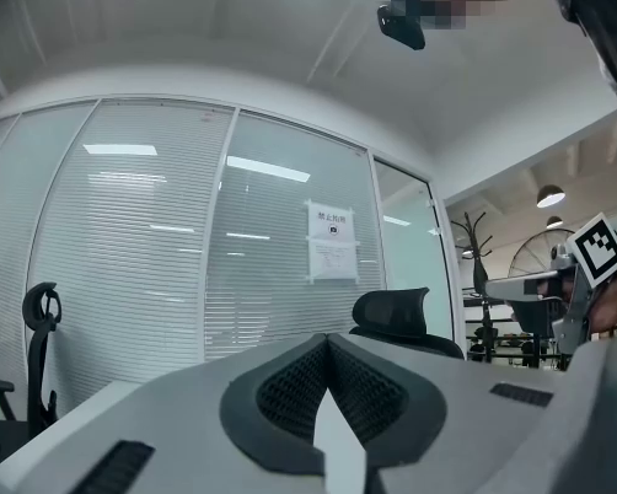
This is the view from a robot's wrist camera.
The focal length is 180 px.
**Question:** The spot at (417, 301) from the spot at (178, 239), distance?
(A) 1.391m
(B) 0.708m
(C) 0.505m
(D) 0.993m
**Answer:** (D) 0.993m

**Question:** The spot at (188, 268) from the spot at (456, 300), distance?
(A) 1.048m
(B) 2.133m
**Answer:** (B) 2.133m

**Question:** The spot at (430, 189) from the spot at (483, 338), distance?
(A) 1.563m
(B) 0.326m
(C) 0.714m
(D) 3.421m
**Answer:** (A) 1.563m

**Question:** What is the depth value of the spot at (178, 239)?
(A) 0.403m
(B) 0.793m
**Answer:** (B) 0.793m

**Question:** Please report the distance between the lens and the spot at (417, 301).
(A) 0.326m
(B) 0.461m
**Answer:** (B) 0.461m

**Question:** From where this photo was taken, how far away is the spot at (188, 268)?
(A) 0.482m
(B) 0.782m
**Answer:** (B) 0.782m

